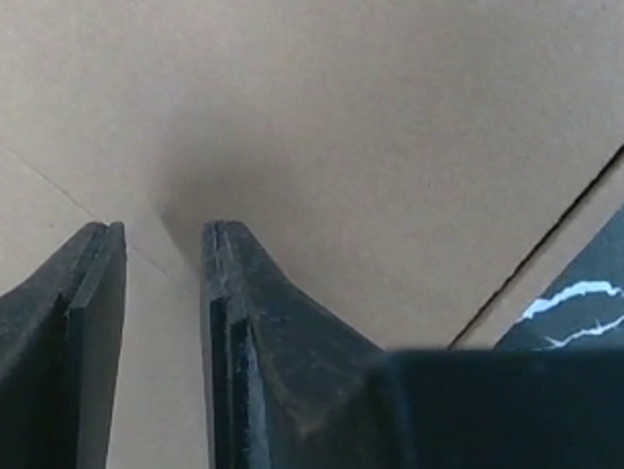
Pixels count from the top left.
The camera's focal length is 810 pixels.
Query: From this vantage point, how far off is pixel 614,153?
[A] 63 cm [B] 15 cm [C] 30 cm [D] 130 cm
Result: [B]
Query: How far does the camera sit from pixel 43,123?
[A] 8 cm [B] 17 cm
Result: [B]
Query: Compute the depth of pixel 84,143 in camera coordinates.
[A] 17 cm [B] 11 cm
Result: [A]
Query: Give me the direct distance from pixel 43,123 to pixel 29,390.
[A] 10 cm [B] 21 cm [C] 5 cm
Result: [A]
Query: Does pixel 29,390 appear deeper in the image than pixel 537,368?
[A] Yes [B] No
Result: [A]
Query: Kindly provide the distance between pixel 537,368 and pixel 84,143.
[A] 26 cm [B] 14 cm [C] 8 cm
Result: [B]
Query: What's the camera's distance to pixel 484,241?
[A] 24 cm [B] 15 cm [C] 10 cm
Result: [B]
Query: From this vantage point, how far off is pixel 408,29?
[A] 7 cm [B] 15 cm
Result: [B]
